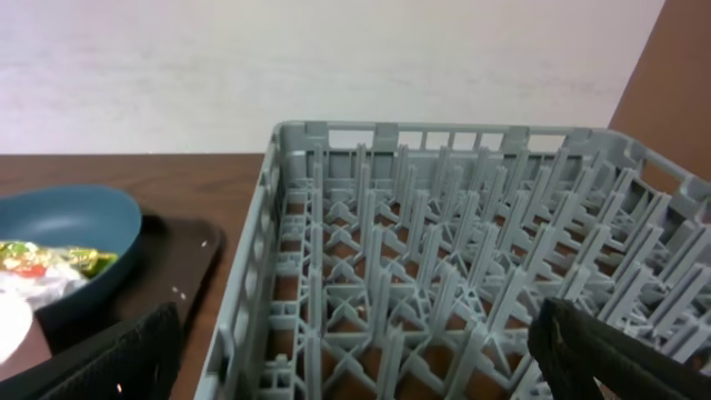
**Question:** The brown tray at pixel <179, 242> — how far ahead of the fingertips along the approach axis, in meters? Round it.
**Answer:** Close to 0.28 m.

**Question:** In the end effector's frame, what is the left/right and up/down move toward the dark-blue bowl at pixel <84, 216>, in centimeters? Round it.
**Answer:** Go 31 cm to the left and 12 cm down.

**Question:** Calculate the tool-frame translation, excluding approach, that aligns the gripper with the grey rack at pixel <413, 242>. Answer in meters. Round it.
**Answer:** In the gripper's frame, pointing the fingers straight at the grey rack at pixel <413, 242> calls for a shift of 0.06 m to the right and 0.13 m down.

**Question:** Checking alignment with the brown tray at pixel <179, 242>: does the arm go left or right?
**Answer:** Left!

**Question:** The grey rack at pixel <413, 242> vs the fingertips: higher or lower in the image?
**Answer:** The grey rack at pixel <413, 242> is higher in the image.

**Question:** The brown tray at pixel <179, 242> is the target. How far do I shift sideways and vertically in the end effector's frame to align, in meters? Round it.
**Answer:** In the tool frame, pointing the fingers straight at the brown tray at pixel <179, 242> calls for a shift of 0.20 m to the left and 0.15 m down.

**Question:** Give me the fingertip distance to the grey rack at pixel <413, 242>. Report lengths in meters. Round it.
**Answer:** Close to 0.30 m.

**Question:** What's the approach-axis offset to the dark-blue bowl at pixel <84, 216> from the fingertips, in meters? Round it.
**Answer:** Roughly 0.29 m ahead of the tips.

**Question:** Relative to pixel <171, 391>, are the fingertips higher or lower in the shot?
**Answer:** The fingertips are higher in the shot.

